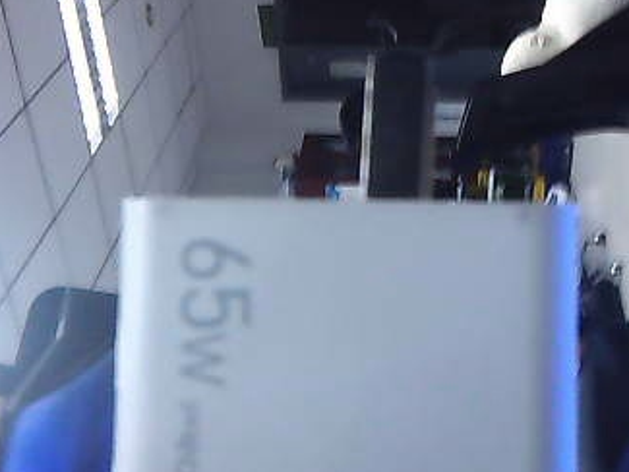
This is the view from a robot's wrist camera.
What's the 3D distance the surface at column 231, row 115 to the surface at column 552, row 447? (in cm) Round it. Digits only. 555
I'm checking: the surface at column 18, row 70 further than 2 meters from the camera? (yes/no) Yes
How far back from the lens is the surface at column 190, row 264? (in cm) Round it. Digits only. 8
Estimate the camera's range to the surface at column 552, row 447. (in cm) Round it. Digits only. 7
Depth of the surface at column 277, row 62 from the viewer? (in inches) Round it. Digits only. 212
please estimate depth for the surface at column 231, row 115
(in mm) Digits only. 5541
